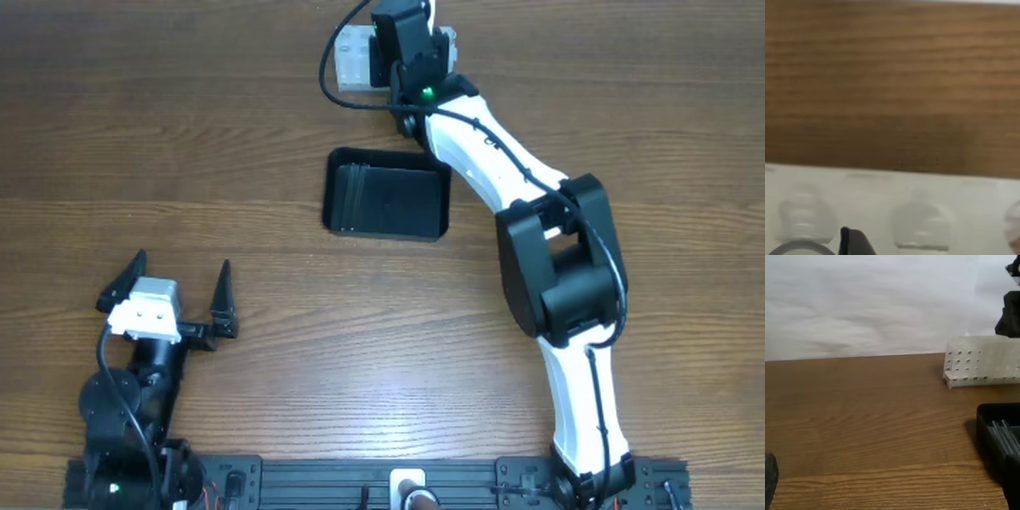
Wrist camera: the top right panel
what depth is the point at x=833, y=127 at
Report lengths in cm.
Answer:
24.3
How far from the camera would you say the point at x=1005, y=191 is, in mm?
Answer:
136
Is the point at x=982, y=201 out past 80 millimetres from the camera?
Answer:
yep
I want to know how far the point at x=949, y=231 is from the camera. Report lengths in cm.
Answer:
13.0
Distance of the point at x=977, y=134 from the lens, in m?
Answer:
0.256
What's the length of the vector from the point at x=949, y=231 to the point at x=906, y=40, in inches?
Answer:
6.5
